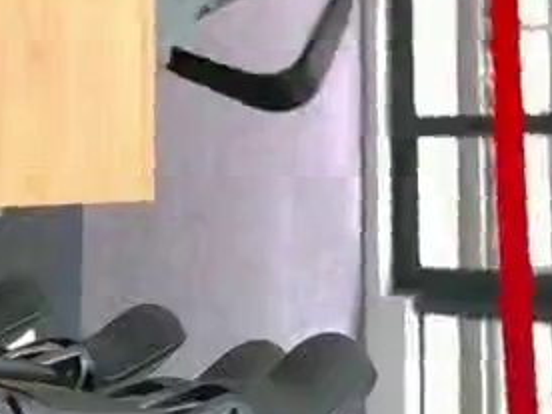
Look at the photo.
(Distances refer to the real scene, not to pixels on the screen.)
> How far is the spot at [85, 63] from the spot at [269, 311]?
Approximately 2260 mm.
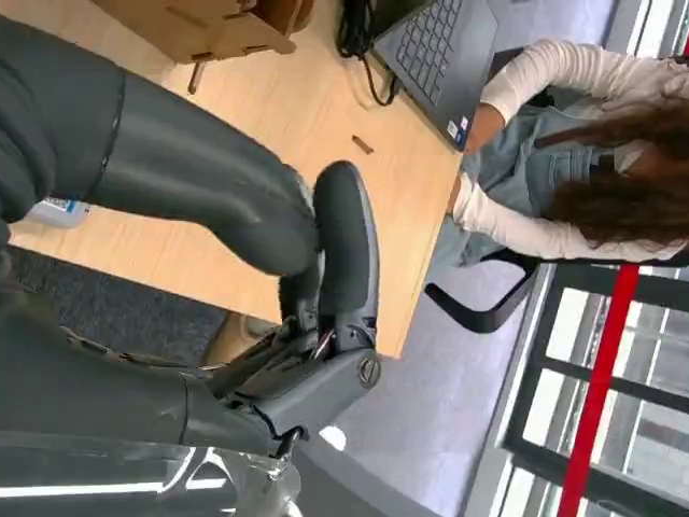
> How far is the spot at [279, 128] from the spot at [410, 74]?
Approximately 208 mm.
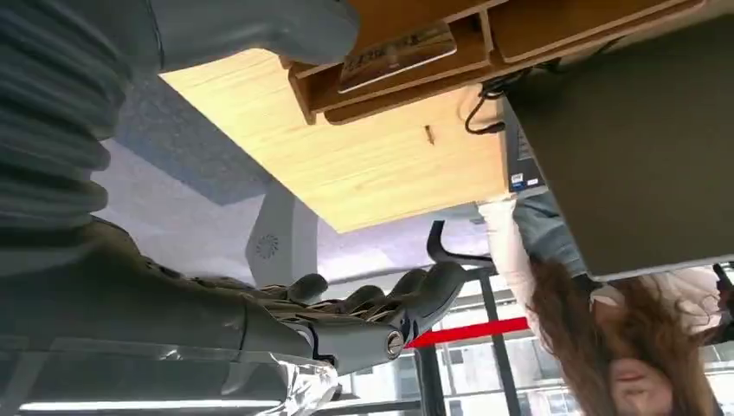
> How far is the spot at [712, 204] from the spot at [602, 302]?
Approximately 693 mm.
